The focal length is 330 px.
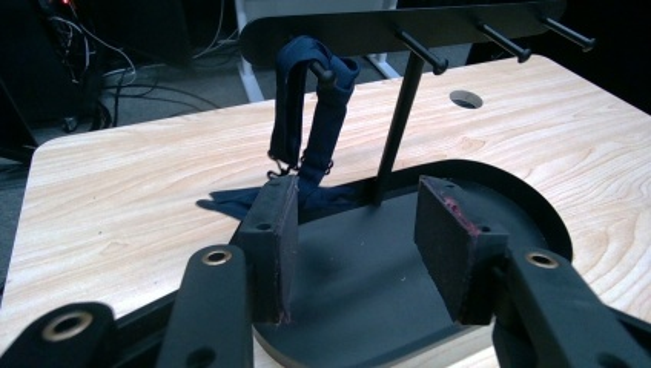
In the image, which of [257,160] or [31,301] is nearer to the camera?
[31,301]

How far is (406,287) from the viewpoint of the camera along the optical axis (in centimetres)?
28.3

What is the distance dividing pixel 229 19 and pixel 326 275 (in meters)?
1.864

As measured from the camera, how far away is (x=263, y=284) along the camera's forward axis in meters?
0.076

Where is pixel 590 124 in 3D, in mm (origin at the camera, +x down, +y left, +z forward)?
(-85, -377, 471)

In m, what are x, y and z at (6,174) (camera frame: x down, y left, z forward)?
(-0.035, 1.069, 1.110)

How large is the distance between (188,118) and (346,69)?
318 millimetres

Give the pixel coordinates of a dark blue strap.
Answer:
[315, 115]

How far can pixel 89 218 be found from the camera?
30.8cm

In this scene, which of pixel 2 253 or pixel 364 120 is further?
pixel 2 253

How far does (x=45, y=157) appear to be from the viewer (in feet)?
1.170

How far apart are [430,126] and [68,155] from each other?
430 millimetres

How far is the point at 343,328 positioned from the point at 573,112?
47.8 cm

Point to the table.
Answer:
[137, 190]

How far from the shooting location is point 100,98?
145.8 cm

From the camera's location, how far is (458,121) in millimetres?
454

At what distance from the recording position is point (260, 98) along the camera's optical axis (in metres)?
1.506

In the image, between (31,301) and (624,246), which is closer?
(31,301)

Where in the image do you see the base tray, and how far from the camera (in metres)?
[367,282], 0.283 metres

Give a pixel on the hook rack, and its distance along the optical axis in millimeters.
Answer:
(399, 26), 187 millimeters

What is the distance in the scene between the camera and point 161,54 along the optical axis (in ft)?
4.803
